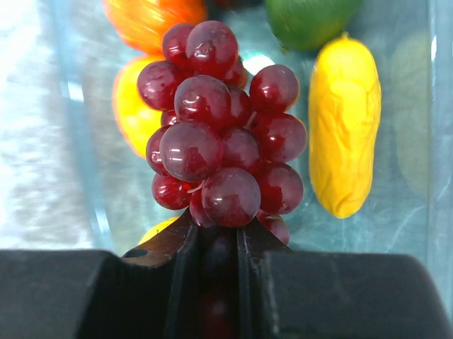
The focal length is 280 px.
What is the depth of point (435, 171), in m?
0.207
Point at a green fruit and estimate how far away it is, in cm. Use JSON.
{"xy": [304, 25], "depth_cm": 17.2}
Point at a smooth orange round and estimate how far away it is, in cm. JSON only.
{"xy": [137, 120], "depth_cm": 21.7}
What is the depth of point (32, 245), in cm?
39.0
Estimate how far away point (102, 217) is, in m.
0.331
